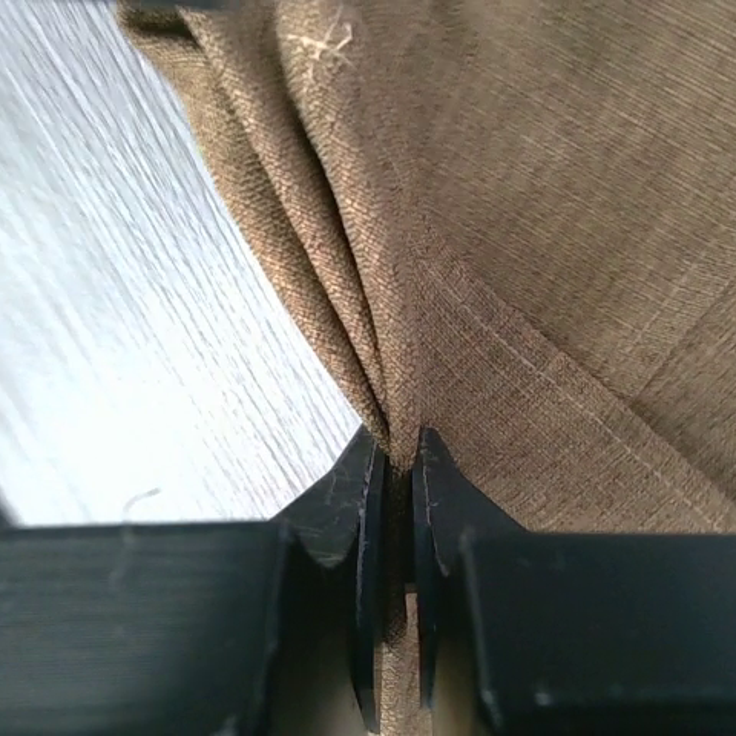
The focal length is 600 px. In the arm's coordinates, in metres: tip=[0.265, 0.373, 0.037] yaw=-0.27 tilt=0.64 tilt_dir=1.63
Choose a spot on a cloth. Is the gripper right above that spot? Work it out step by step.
Cloth: pixel (583, 236)
Going straight down, the gripper lands at: (421, 410)
Error right in the picture ≈ 0.039 m
Error up in the picture ≈ 0.049 m
Picture right, in the arm's axes = (cos(yaw), sin(yaw)) = (cos(-0.27), sin(-0.27)) = (0.964, -0.267)
Picture up, in the arm's axes = (-sin(yaw), cos(yaw)) = (0.267, 0.964)
Move = error right × picture right + error up × picture up = 0.039 × (0.964, -0.267) + 0.049 × (0.267, 0.964) = (0.051, 0.037) m
New position = tip + move = (0.265, 0.373) + (0.051, 0.037) = (0.316, 0.410) m
Length of the move = √(0.051² + 0.037²) = 0.063 m
Lined up (within 0.02 m)? 0.063 ≥ 0.02, so no
